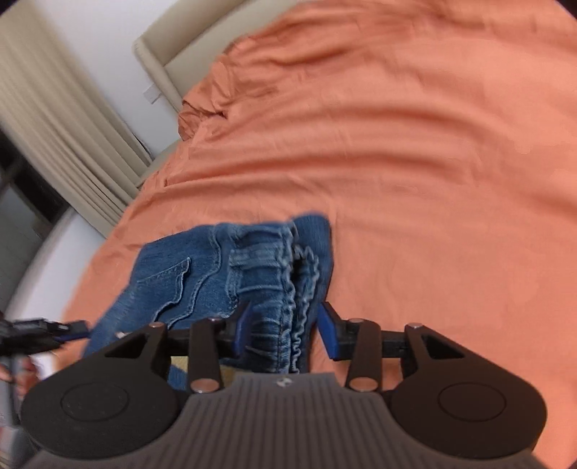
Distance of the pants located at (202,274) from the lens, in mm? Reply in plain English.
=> The pants located at (202,274) sits 253 mm from the camera.
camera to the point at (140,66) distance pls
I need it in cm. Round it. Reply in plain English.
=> Looking through the camera, the point at (140,66) is about 113 cm away.
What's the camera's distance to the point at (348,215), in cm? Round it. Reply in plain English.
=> The point at (348,215) has a depth from the camera of 25 cm.
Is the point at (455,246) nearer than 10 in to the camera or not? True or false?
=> True.
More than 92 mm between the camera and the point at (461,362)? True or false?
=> False.
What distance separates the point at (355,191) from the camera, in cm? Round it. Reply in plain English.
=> From the viewpoint of this photo, the point at (355,191) is 26 cm away.
